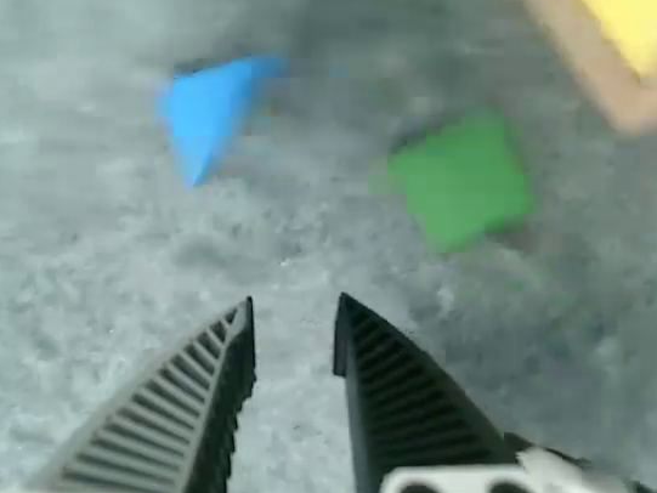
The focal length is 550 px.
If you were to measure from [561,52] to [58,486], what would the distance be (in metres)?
0.160

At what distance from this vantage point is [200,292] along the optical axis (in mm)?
188

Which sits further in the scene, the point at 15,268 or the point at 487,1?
the point at 15,268

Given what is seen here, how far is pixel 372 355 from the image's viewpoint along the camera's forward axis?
0.109 meters

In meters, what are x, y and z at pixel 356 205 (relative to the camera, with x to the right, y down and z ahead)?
(0.009, -0.013, 0.175)

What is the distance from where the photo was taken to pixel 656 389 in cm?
19.6

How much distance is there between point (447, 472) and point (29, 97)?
0.162 m

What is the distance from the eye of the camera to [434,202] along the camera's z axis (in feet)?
0.520

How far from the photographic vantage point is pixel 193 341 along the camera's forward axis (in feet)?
0.357

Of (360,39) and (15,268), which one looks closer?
(360,39)

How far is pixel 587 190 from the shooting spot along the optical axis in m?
0.174

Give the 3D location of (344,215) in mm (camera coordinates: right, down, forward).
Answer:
(5, -10, 177)

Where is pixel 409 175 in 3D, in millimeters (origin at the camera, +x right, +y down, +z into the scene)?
(23, -20, 156)

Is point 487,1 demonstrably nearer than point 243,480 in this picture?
Yes

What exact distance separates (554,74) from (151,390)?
138mm

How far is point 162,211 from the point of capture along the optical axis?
17.8 centimetres

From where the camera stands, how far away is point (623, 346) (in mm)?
191

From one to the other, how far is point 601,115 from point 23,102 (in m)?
0.175

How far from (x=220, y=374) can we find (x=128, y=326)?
0.351 ft

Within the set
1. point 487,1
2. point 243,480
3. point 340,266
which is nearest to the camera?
point 487,1

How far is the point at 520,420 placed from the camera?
203 millimetres

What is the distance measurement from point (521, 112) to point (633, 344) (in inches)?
3.48

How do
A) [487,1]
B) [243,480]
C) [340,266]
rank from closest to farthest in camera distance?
[487,1]
[340,266]
[243,480]
